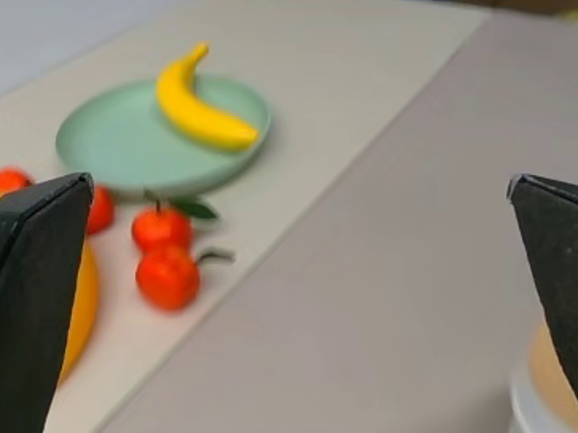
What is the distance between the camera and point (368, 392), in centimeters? Estimated at 35.3 cm.
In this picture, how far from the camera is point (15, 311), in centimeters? I'd estimate 7.1 cm.
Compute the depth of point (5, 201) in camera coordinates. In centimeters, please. 8.2 cm.
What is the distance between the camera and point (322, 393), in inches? Point (322, 393) sits about 13.9 in away.
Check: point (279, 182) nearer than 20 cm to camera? No.
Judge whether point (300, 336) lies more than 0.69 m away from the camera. No.
